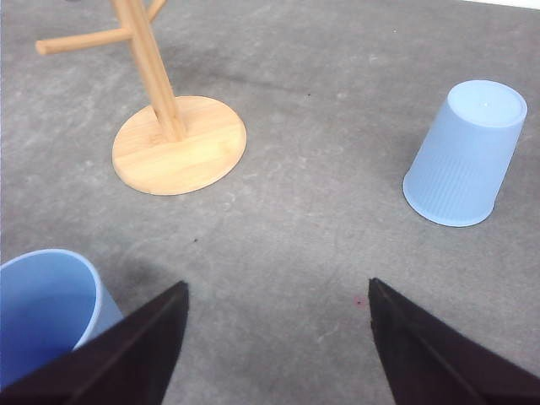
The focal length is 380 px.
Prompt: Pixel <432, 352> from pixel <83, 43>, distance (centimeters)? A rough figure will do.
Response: They're about 32 cm apart.

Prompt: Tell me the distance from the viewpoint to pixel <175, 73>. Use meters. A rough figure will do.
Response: 0.53 m, roughly.

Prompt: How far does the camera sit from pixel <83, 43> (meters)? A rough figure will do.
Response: It's roughly 0.29 m from the lens.

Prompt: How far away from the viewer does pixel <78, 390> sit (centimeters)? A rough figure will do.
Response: Around 7 cm.

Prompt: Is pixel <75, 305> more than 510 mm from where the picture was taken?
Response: No

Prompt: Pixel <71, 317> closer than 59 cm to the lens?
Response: Yes

